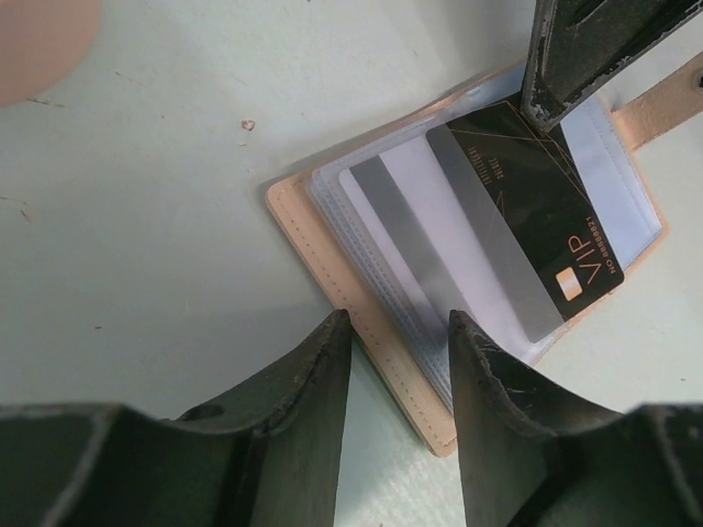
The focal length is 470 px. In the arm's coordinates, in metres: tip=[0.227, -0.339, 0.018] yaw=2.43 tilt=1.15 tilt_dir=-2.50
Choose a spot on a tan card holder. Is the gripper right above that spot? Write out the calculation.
Tan card holder: pixel (376, 302)
Where the gripper would land: (395, 322)
Error right in the image ≈ -0.005 m
Error up in the image ≈ 0.006 m
Image right, in the arm's axes = (cos(yaw), sin(yaw)) = (cos(2.43), sin(2.43)) = (-0.757, 0.653)
Image up, in the arm's axes = (-sin(yaw), cos(yaw)) = (-0.653, -0.757)
Move = error right * image right + error up * image up = -0.005 * (-0.757, 0.653) + 0.006 * (-0.653, -0.757) = (0.000, -0.008) m
Goal = tip + move = (0.227, -0.339) + (0.000, -0.008) = (0.227, -0.347) m
Distance to move = sqrt(0.000^2 + (-0.008)^2) = 0.008 m
Lined up (within 0.02 m)? 0.008 < 0.02, so yes
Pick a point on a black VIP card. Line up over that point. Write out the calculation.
Black VIP card: pixel (551, 210)
Where the gripper would land: (395, 322)
Error right in the image ≈ 0.062 m
Error up in the image ≈ 0.043 m
Image right, in the arm's axes = (cos(yaw), sin(yaw)) = (cos(2.43), sin(2.43)) = (-0.757, 0.653)
Image up, in the arm's axes = (-sin(yaw), cos(yaw)) = (-0.653, -0.757)
Move = error right * image right + error up * image up = 0.062 * (-0.757, 0.653) + 0.043 * (-0.653, -0.757) = (-0.075, 0.008) m
Goal = tip + move = (0.227, -0.339) + (-0.075, 0.008) = (0.152, -0.331) m
Distance to move = sqrt((-0.075)^2 + 0.008^2) = 0.075 m
Lined up before the move (within 0.02 m)? 0.075 >= 0.02, so no
